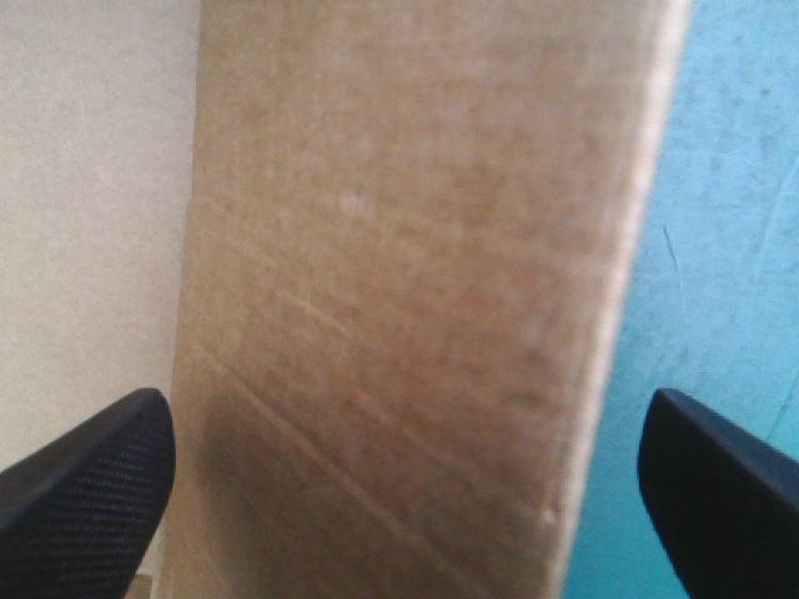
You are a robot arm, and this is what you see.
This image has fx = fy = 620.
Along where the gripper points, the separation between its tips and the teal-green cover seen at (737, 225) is 4.8cm.
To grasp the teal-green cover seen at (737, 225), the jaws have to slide right.
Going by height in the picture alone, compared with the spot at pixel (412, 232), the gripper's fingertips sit lower.
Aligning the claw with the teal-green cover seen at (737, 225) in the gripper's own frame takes 8.4cm right and 2.8cm up.
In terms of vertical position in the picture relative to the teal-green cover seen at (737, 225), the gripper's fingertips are further down.
